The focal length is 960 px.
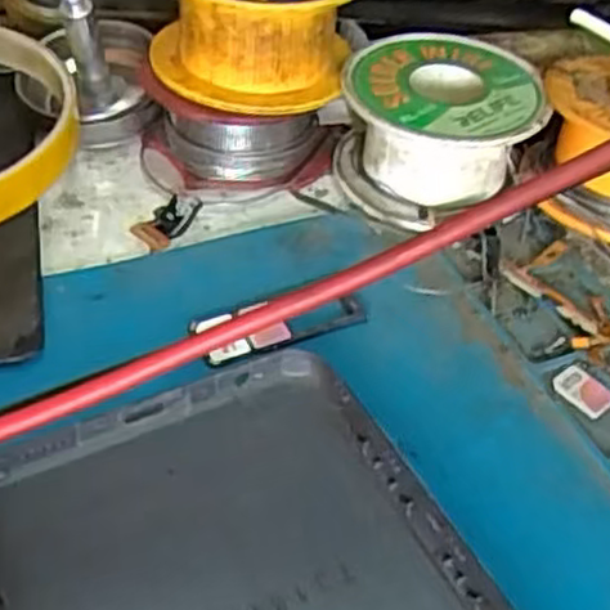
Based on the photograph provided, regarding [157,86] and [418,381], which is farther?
[157,86]

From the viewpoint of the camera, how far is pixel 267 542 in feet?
0.568

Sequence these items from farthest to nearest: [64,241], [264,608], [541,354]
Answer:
[64,241]
[541,354]
[264,608]

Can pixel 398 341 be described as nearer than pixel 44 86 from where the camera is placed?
Yes

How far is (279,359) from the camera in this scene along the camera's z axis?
0.660ft

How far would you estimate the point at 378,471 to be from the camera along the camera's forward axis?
18.5cm

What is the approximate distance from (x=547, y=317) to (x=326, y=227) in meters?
0.059

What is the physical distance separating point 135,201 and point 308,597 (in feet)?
0.398

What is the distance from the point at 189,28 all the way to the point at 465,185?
79 mm

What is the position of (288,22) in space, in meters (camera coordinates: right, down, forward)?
(-0.004, -0.067, 0.224)

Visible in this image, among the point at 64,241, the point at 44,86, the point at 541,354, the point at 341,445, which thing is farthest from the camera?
the point at 44,86

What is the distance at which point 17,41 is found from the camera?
10.14 inches

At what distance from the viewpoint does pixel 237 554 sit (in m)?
0.171

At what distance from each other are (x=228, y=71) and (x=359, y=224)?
5.0cm

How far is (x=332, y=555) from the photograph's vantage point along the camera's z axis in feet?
0.566

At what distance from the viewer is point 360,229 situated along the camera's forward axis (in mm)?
243

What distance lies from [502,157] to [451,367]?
0.065 m

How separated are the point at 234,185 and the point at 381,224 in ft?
0.132

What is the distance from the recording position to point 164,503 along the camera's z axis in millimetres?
180

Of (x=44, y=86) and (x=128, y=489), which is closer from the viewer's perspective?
(x=128, y=489)

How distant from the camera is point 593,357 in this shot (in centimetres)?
21.3

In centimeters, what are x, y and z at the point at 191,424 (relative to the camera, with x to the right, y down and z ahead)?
(-2.2, 2.3, 19.3)

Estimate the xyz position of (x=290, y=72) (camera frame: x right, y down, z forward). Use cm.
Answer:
(-0.4, -5.7, 23.4)
